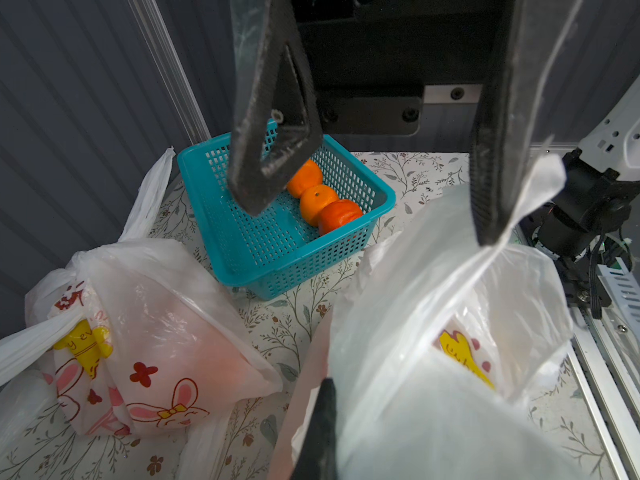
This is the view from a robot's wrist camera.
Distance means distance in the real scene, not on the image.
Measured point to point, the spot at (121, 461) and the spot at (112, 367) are 134 millimetres apart.
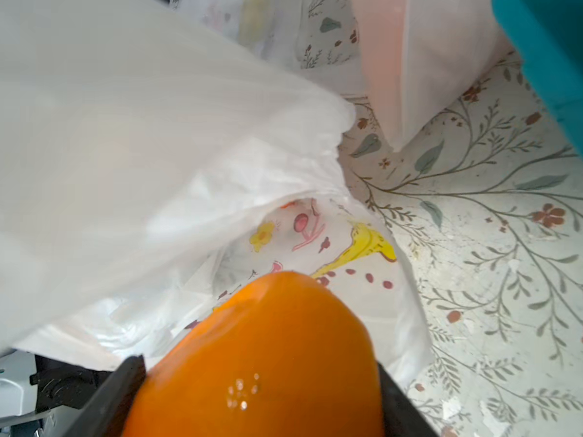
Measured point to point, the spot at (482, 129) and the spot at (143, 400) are 294 millimetres apart.
